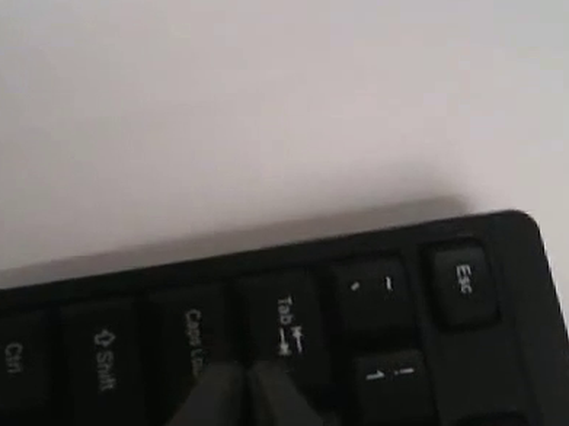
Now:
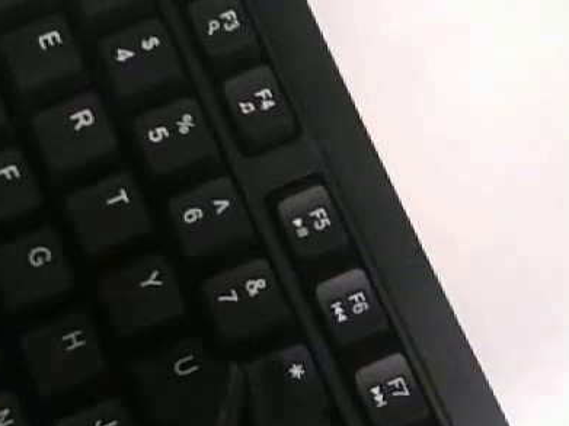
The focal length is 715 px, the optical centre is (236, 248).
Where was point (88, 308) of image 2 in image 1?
out of view
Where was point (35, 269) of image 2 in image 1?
out of view
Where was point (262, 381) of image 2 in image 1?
on the gripper
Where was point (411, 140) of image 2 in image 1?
out of view
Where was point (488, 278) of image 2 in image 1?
out of view
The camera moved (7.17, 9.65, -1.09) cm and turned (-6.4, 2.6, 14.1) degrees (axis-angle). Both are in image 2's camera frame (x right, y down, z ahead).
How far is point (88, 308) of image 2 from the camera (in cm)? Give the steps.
In image 1: out of view, so can't triangulate
Depth by eye: about 14.7 cm
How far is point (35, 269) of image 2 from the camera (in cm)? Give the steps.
In image 1: out of view, so can't triangulate
Depth by eye: about 14.7 cm
